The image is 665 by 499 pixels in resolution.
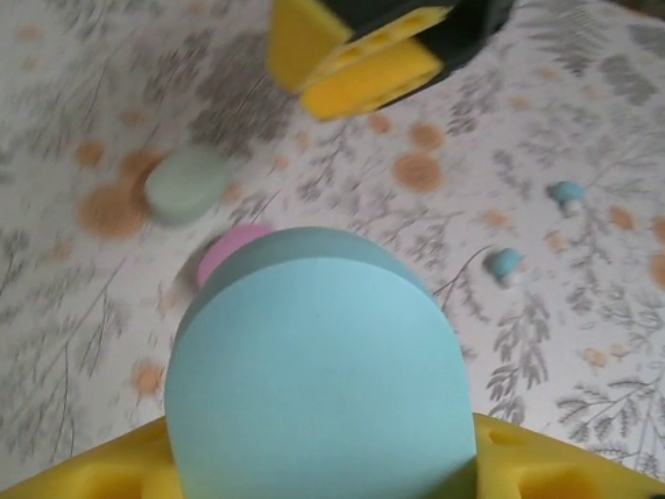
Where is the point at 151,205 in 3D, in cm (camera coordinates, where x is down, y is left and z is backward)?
(-2.8, 11.5, -33.6)

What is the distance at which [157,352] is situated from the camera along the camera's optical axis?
0.30 meters

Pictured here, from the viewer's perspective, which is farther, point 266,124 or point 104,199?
point 266,124

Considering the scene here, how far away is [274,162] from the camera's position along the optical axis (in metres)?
0.39

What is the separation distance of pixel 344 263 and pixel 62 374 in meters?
0.28

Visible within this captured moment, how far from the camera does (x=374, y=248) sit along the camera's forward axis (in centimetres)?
7.3

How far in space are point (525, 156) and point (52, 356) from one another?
14.60 inches

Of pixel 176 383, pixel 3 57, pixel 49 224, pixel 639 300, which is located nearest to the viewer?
pixel 176 383

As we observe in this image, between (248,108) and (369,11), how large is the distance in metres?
0.27

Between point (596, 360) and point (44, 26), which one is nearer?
point (596, 360)

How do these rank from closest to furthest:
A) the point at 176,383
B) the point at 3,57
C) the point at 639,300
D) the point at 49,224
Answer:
the point at 176,383 < the point at 49,224 < the point at 639,300 < the point at 3,57

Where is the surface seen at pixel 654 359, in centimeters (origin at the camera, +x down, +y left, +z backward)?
(7.2, -21.2, -35.0)

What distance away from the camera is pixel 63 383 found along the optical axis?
11.30 inches

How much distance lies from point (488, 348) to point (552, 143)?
20.7cm

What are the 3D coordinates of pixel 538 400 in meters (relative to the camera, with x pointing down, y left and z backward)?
(0.091, -0.125, -0.323)

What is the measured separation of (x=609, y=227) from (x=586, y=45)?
0.23 metres

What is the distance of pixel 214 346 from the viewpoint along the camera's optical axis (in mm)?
63

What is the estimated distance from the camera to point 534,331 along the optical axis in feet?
1.14

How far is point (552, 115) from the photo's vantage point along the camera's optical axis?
467mm

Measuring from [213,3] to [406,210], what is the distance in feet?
0.91

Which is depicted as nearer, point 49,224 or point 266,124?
point 49,224

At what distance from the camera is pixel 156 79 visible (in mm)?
422

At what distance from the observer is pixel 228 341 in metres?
0.06
